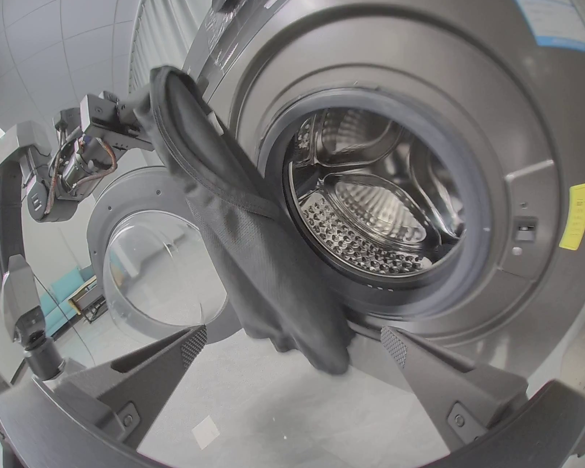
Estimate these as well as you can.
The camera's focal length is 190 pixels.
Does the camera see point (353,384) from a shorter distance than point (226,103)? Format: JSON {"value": false}
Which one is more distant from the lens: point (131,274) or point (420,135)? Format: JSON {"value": "point (131,274)"}
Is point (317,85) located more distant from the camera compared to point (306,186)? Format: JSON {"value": false}
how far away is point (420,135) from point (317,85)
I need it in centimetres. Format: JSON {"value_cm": 11.0}
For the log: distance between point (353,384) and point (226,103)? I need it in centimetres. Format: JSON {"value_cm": 70.4}
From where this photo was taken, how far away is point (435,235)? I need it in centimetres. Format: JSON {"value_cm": 42.9}
